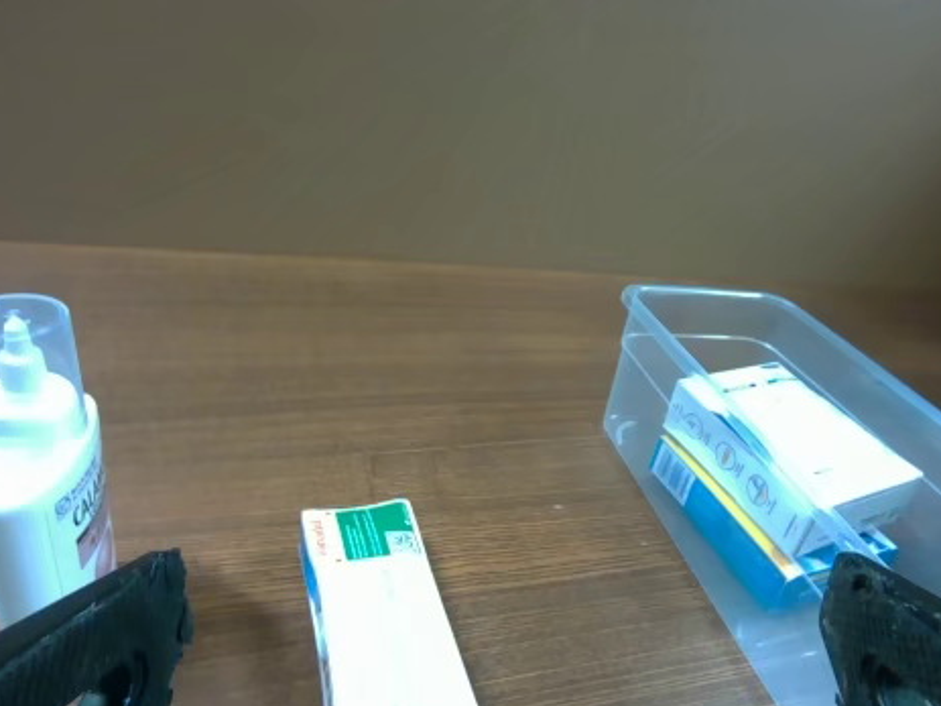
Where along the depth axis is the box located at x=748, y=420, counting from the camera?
32.1 centimeters.
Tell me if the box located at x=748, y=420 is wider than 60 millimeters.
Yes.
